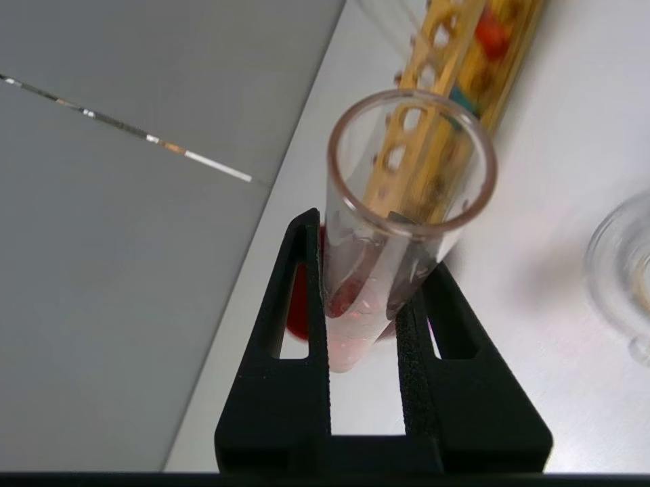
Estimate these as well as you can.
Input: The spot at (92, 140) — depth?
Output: 34.8 cm
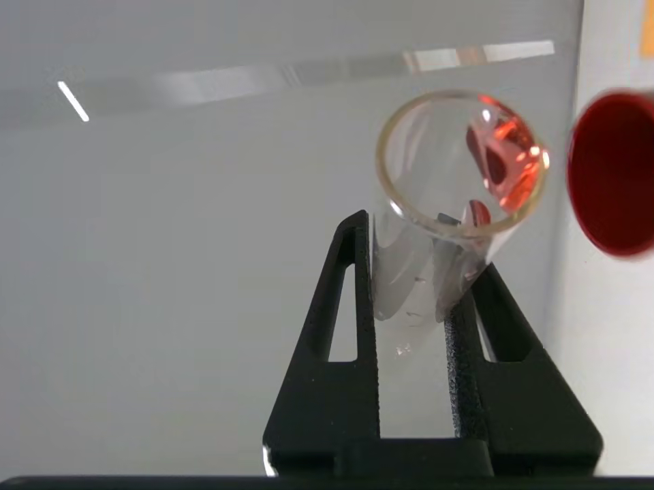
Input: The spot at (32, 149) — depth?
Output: 37.0 cm
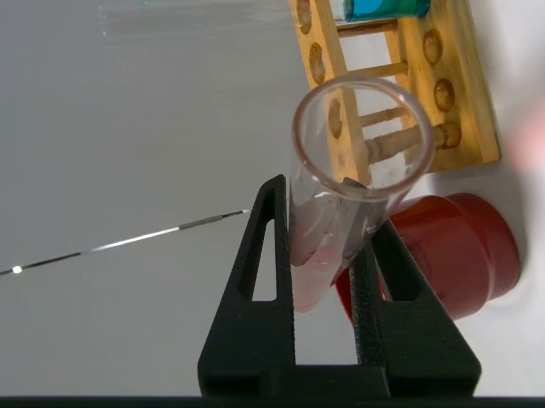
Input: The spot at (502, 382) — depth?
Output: 25.8 cm
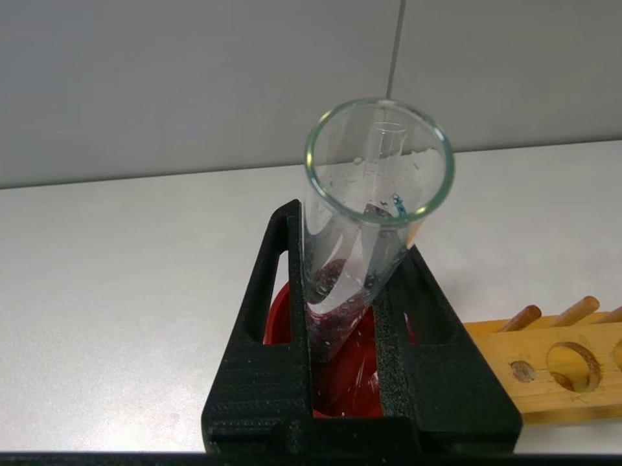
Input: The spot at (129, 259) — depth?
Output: 33.4 cm
